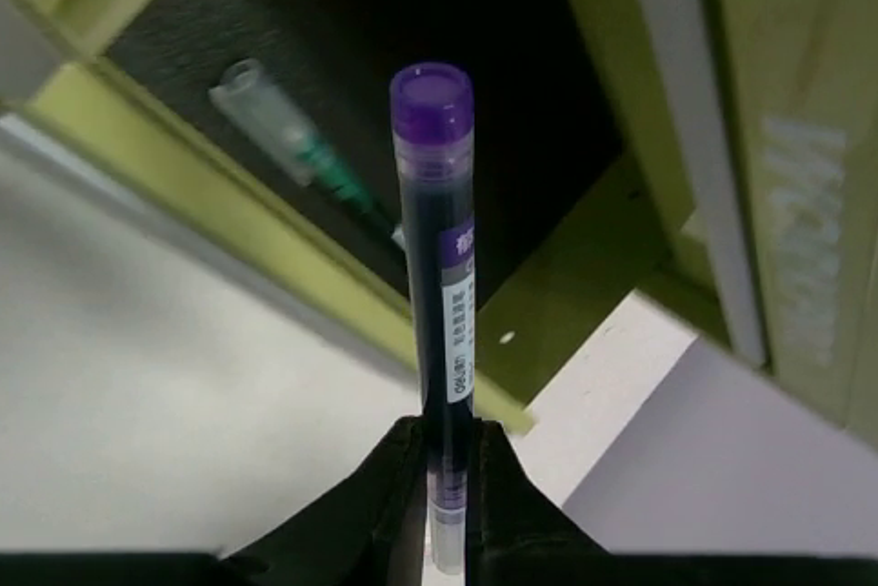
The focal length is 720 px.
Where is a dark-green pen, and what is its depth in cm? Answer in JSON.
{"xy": [322, 170], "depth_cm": 22.8}
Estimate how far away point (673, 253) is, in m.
0.317
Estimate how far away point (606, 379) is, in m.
0.556
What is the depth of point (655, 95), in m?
0.190
